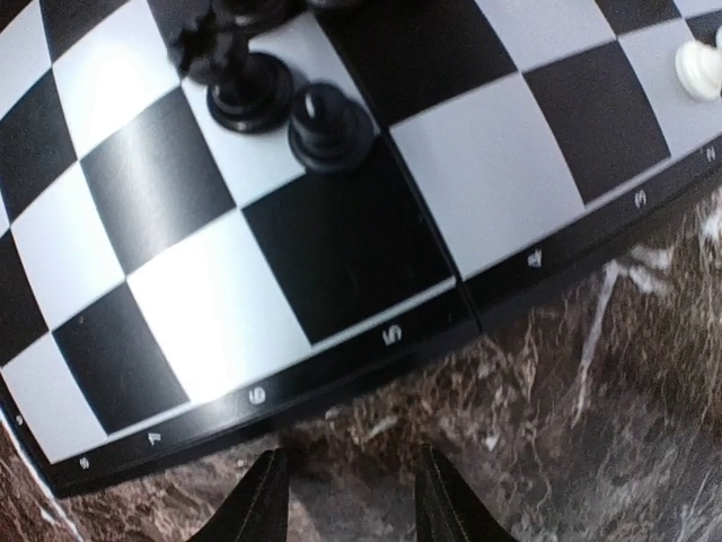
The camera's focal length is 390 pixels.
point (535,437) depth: 9.5 cm
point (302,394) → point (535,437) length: 6.8 cm
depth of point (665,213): 7.1 cm
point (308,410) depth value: 7.9 cm
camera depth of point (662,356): 9.0 cm
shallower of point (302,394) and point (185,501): Point (302,394)
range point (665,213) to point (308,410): 9.5 cm
